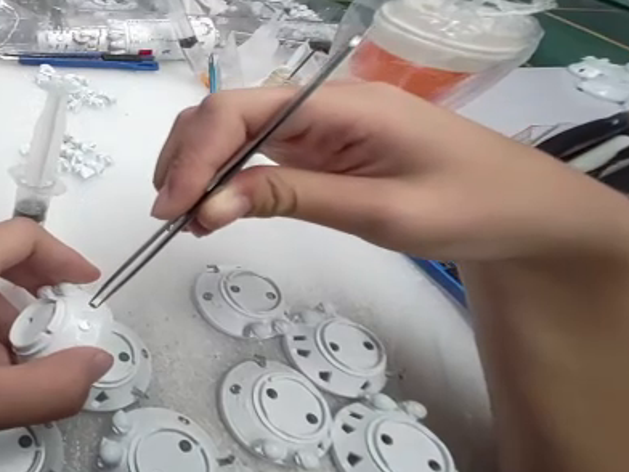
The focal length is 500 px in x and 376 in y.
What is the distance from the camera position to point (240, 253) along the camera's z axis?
0.953ft

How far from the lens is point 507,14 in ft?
1.06

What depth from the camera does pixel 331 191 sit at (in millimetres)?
156

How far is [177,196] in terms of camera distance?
5.48 inches

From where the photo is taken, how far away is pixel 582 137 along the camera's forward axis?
0.34 metres

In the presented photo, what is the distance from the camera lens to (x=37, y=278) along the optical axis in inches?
7.29

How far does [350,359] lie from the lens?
0.847 ft
